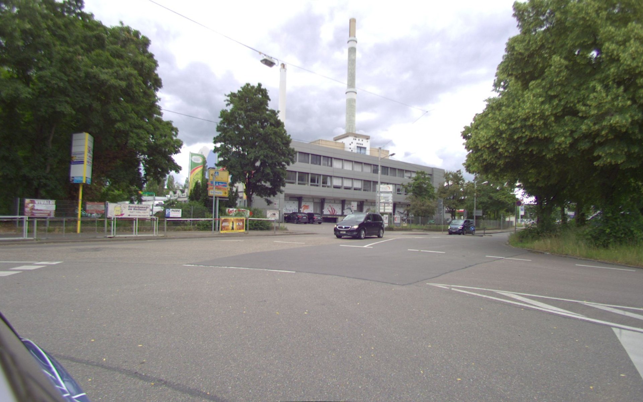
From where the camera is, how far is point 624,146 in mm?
12671

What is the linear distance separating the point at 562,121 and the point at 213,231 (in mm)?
17755

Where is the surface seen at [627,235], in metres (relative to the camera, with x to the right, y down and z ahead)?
(12.90, 1.44, 13.88)

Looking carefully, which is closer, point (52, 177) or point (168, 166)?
point (52, 177)

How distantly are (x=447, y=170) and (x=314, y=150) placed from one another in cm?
2296

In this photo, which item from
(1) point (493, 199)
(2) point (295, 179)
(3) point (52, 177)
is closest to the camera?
(3) point (52, 177)

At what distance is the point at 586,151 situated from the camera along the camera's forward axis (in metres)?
14.5

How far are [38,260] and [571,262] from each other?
16556 millimetres

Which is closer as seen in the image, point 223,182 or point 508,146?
point 508,146

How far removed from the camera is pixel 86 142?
1722 centimetres

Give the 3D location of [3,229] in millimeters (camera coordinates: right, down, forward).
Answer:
(-15077, 1411, 16072)

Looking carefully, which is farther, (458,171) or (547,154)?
(458,171)

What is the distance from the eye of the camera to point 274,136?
2575cm

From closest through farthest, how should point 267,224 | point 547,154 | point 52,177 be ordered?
1. point 547,154
2. point 52,177
3. point 267,224

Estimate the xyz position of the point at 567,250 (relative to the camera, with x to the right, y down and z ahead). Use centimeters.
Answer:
(1129, 223, 1503)

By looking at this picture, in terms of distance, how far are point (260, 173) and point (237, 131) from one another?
351cm

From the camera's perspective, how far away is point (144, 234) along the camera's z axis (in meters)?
18.5

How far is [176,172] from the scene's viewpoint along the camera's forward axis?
21.9m

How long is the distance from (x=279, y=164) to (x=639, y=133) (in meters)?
21.0

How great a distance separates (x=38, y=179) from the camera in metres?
17.3

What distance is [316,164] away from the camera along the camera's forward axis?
181 ft

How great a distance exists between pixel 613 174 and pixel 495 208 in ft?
194

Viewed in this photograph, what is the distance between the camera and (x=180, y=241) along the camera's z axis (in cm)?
1547
